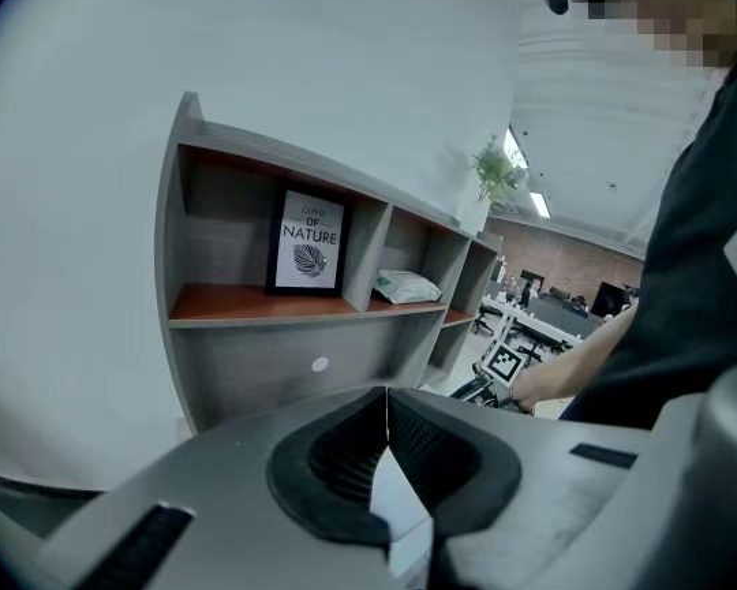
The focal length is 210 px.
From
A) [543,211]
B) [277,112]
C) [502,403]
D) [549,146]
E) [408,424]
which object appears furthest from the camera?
[543,211]

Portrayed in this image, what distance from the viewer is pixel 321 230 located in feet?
1.288

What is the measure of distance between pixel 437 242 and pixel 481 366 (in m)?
0.393

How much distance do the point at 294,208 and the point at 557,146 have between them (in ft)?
10.472

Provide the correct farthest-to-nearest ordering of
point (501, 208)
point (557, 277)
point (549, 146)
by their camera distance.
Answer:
1. point (501, 208)
2. point (557, 277)
3. point (549, 146)

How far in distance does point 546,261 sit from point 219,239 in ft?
18.601

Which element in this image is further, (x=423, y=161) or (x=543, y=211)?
(x=543, y=211)

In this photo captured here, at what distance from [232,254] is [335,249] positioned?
19.4cm

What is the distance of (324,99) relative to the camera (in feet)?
0.952

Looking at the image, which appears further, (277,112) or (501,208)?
(501,208)

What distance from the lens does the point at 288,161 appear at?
0.718ft

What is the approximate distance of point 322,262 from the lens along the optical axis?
409 mm

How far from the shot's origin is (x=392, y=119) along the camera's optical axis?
1.244 ft

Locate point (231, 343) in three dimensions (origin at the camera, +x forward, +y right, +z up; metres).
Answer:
(0.390, -0.286, -0.102)

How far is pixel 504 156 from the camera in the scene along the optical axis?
449 millimetres

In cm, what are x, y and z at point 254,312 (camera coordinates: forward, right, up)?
(29.7, -17.3, -2.7)

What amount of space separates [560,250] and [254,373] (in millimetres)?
5730

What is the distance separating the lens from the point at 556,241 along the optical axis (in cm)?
361.0

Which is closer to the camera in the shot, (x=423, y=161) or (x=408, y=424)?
(x=408, y=424)

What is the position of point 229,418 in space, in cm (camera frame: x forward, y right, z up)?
(42.9, -35.0, -30.8)

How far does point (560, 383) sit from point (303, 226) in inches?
22.25

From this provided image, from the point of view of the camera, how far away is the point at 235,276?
1.141ft

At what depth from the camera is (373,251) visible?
0.364 meters
